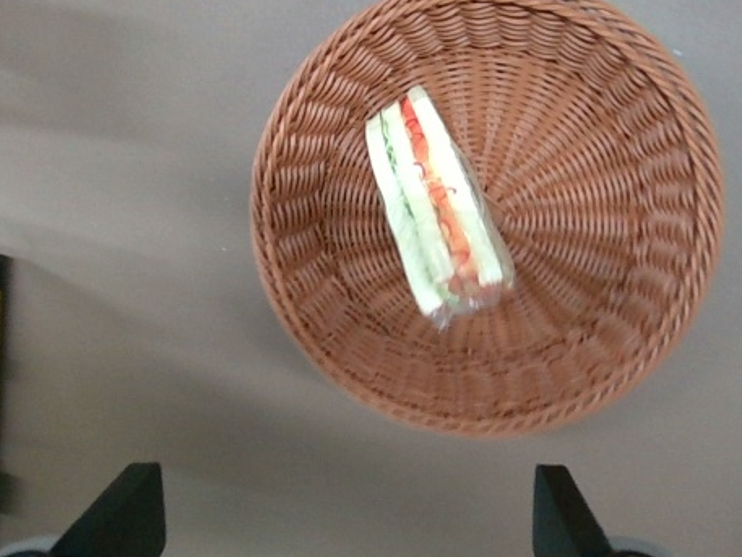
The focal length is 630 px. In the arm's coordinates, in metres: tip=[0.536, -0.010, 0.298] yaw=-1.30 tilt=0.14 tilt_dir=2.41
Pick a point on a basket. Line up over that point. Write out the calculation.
Basket: pixel (578, 124)
Going straight down, the gripper lands at: (416, 288)
Offset right in the picture ≈ 0.097 m
Offset up in the picture ≈ 0.084 m
Picture right, in the arm's axes = (cos(yaw), sin(yaw)) = (cos(-1.30), sin(-1.30)) = (0.267, -0.964)
Picture up, in the arm's axes = (-sin(yaw), cos(yaw)) = (0.964, 0.267)
Move = offset right · picture right + offset up · picture up = 0.097 · (0.267, -0.964) + 0.084 · (0.964, 0.267) = (0.107, -0.071) m
Goal = tip + move = (0.536, -0.010) + (0.107, -0.071) = (0.643, -0.081) m
Distance to move = √(0.107² + (-0.071)²) = 0.128 m
Lined up already (within 0.02 m)? 0.128 ≥ 0.02, so no
